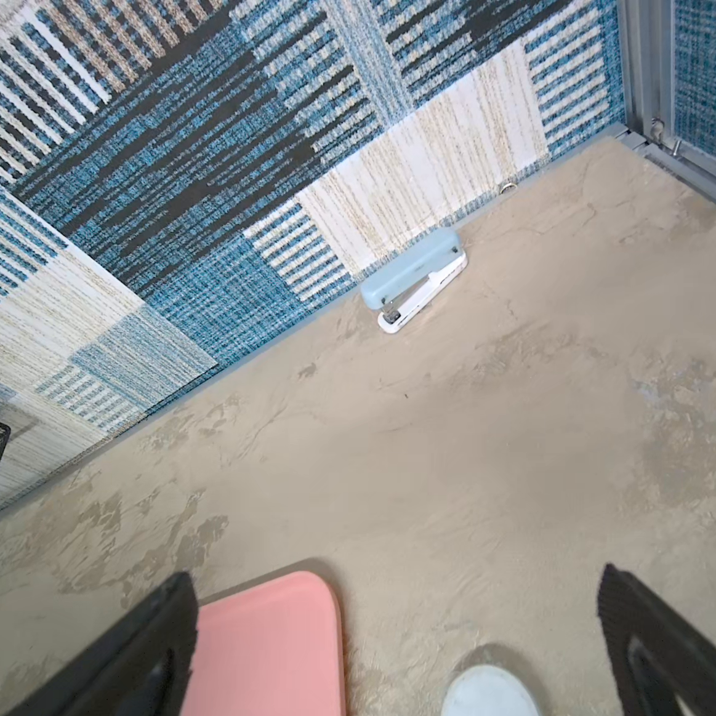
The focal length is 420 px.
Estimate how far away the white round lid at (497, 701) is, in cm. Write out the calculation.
True size ~ 4.9 cm
Edge pixels: (442, 701), (536, 701)
Apparent size = 536 - 442 = 94 px
Depth = focal length * true size / apparent size = 420 * 4.9 / 94 = 21.9 cm
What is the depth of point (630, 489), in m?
0.245
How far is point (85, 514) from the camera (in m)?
0.497
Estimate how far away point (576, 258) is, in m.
0.358
